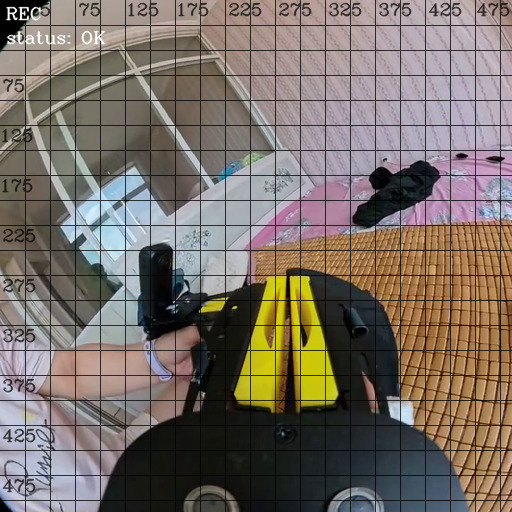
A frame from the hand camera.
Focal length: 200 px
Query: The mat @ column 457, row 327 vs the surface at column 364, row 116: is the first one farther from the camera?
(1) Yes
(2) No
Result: (2) No
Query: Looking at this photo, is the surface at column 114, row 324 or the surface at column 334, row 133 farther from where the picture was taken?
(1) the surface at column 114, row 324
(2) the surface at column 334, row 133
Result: (2) the surface at column 334, row 133
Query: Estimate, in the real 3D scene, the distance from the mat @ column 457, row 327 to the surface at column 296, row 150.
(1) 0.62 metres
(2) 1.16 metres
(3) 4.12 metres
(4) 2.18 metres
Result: (4) 2.18 metres
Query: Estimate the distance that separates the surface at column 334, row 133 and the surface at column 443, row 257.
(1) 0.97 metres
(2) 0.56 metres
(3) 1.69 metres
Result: (3) 1.69 metres
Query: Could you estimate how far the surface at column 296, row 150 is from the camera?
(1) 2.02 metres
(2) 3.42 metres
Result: (1) 2.02 metres
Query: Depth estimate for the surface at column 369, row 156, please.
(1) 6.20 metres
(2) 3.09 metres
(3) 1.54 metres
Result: (3) 1.54 metres
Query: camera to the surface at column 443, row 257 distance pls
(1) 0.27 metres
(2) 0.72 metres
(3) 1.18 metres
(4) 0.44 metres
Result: (4) 0.44 metres
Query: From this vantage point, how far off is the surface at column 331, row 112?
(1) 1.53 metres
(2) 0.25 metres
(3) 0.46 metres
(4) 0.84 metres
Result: (1) 1.53 metres
